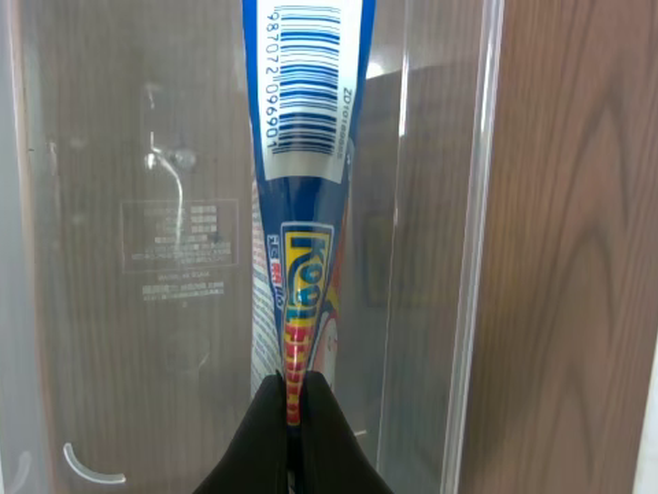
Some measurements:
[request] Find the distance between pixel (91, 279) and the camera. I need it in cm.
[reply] 17.0 cm.
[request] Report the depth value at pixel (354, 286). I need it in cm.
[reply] 23.1 cm.
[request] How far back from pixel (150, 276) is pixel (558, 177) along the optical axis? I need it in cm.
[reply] 11.4 cm.
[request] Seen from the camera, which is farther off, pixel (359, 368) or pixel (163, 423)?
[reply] Pixel (359, 368).
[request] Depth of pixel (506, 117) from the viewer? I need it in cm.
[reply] 26.3 cm.
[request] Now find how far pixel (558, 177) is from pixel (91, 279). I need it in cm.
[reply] 27.6 cm.
